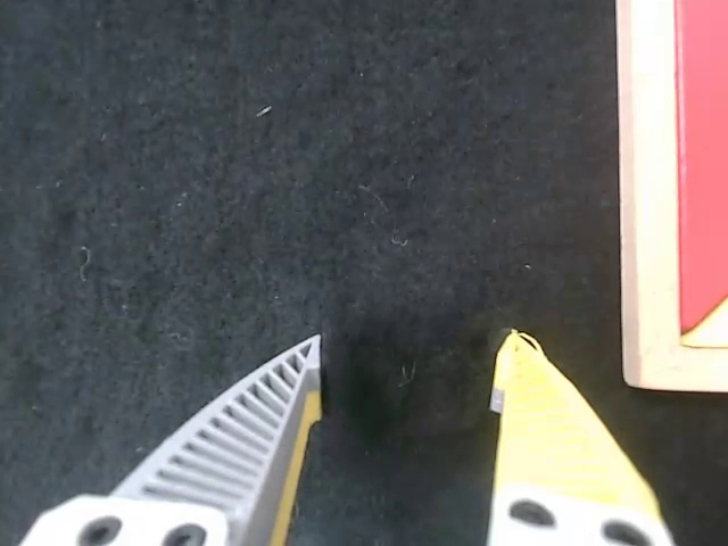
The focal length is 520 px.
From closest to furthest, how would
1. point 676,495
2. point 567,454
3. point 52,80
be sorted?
point 567,454 < point 676,495 < point 52,80

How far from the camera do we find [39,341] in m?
0.139

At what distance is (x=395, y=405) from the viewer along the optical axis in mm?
129

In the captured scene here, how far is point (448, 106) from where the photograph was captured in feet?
0.440

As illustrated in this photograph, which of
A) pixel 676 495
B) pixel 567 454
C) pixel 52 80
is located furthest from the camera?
pixel 52 80

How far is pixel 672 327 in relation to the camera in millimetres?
124

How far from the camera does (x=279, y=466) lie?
92 millimetres

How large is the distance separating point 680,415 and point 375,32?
122 mm

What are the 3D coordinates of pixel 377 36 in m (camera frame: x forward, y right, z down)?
(0.138, 0.007, -0.061)

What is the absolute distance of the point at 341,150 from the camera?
136mm

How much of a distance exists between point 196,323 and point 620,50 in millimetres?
129

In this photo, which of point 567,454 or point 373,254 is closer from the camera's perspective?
point 567,454

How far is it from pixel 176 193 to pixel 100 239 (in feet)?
0.079

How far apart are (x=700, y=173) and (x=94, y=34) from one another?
0.164m

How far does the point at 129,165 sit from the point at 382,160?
0.226 ft

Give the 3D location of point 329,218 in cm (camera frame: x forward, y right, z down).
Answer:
(13.5, -0.6, -1.2)

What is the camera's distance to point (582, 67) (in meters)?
0.132

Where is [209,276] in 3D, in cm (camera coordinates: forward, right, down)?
(13.7, -3.7, 0.3)

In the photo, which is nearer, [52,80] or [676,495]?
[676,495]

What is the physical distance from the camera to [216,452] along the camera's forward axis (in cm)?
8.9

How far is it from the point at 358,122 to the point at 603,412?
9.4 centimetres

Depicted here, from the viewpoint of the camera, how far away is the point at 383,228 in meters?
0.133

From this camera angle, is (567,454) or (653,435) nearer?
(567,454)
